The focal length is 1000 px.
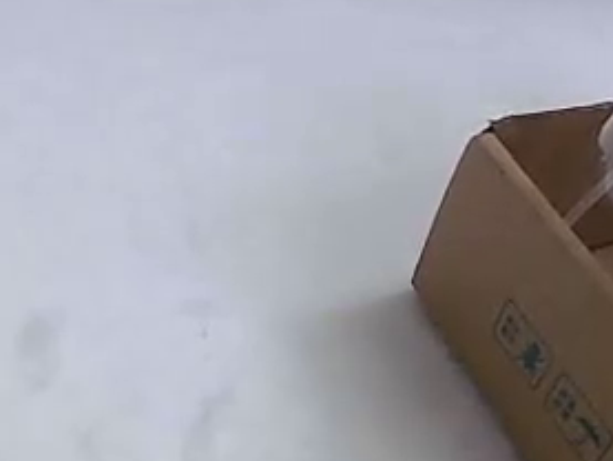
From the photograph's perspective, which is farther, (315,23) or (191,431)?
(315,23)

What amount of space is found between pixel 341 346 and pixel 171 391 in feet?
0.15

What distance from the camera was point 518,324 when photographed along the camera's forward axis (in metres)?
0.24

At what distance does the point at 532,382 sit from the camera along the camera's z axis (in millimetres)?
237

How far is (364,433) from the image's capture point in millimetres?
241

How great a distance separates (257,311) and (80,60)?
0.11 metres

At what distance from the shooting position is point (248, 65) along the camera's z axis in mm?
342

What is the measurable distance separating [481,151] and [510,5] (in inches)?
7.01

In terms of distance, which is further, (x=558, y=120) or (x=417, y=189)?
(x=417, y=189)

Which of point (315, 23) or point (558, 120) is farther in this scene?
point (315, 23)

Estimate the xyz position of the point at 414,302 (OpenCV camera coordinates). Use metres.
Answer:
(0.029, 0.020, 0.277)

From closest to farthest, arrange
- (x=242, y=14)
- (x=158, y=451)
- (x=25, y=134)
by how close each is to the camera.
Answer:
(x=158, y=451) < (x=25, y=134) < (x=242, y=14)

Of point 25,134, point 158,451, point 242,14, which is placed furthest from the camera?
point 242,14

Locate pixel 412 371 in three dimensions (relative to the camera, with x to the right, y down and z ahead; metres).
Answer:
(0.027, 0.036, 0.259)

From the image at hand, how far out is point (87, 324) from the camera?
0.806 ft

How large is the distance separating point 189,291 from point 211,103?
3.26 inches

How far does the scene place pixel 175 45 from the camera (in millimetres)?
341

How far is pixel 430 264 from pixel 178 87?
10.8cm

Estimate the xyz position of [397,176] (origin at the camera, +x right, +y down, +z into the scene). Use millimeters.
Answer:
(27, -16, 315)

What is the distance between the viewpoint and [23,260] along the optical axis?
256 millimetres

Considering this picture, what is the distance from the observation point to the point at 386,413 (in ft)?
0.81

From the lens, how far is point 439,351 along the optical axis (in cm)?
26.5

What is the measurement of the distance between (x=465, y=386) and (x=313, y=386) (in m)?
0.04
